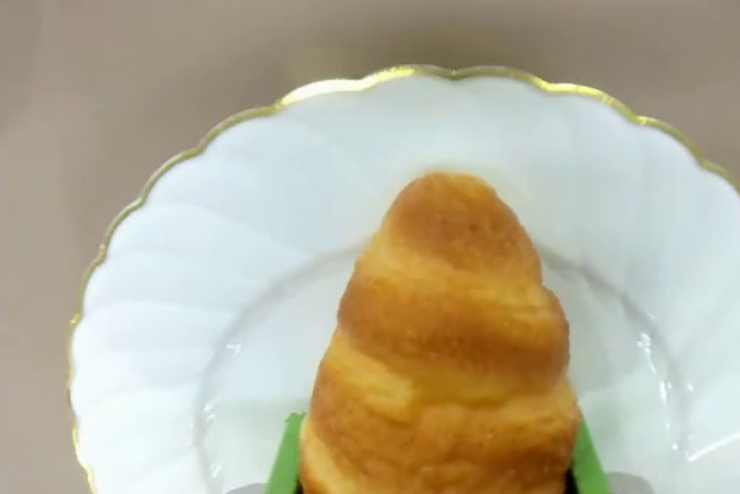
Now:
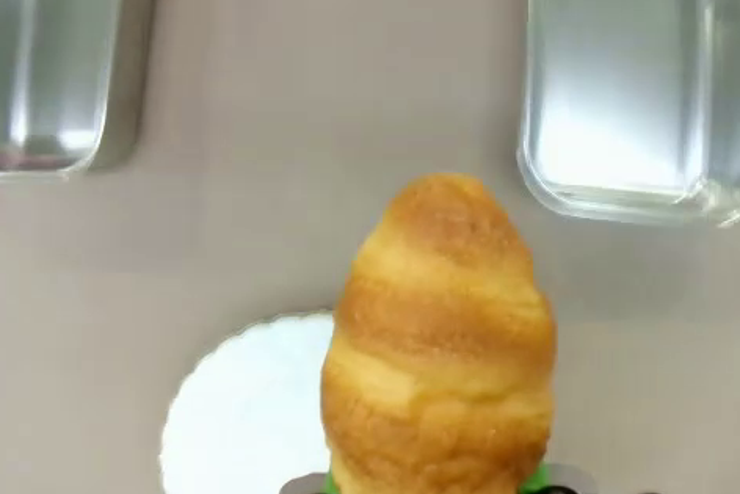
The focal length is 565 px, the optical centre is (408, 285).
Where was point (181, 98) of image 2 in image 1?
out of view
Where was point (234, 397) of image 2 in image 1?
[177, 348]
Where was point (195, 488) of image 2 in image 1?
out of view
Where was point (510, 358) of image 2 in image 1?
moved
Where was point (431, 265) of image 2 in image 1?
moved
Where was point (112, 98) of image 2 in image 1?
out of view
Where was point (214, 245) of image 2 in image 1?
[68, 34]
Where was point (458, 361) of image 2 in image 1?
moved
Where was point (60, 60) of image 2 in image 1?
out of view
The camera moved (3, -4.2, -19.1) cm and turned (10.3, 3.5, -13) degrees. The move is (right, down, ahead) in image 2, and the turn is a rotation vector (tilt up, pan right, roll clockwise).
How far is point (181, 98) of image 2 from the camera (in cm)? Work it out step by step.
In image 1: out of view, so can't triangulate
Depth ~ 30.7 cm
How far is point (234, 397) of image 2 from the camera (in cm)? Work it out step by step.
In image 1: (177, 348)
Lens distortion: too large to triangulate
Depth ~ 32.1 cm
